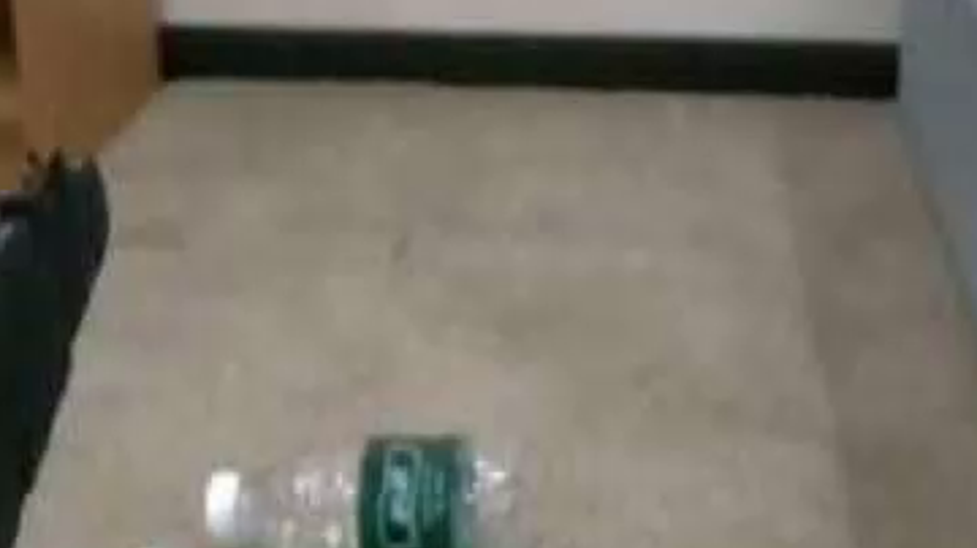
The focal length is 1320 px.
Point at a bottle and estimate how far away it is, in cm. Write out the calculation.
Location: (416, 514)
Opposite edges: (204, 512), (514, 512)
Apparent size = 514 - 204 = 310 px
Physical size ~ 17.7 cm
Distance from the camera = focal length * physical size / apparent size = 1320 * 17.7 / 310 = 75.4 cm
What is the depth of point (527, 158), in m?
1.318
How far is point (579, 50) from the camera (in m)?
1.488
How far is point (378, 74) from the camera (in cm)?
151.8
